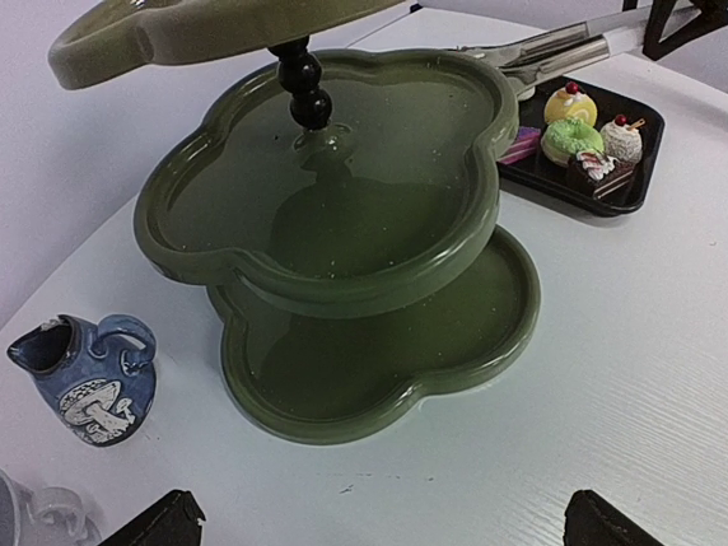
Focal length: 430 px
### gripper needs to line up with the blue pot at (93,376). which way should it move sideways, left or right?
left

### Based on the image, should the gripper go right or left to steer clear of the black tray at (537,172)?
left

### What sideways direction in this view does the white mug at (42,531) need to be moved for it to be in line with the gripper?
right

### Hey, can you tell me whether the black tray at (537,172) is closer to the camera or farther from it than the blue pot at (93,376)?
farther

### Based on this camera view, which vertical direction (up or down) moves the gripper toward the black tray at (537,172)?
up

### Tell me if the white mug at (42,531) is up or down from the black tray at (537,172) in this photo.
down

